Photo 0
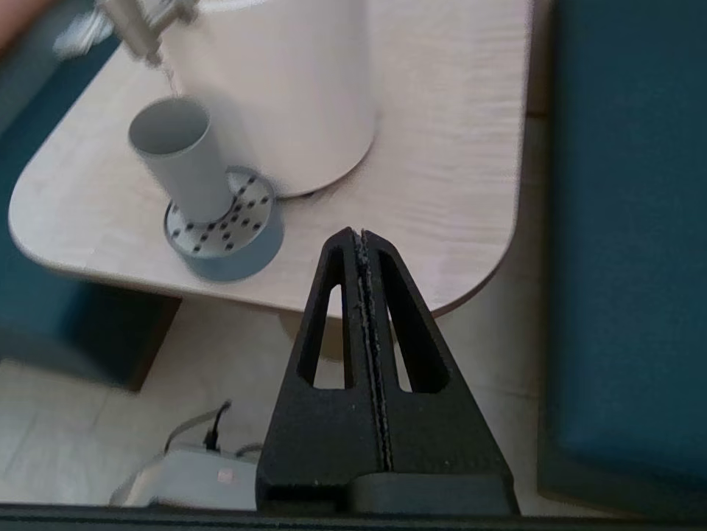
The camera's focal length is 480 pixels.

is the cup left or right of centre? Left
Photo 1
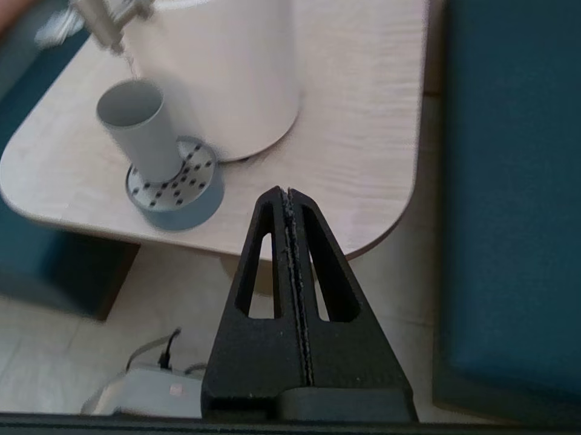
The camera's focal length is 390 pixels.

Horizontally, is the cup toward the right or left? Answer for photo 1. Left
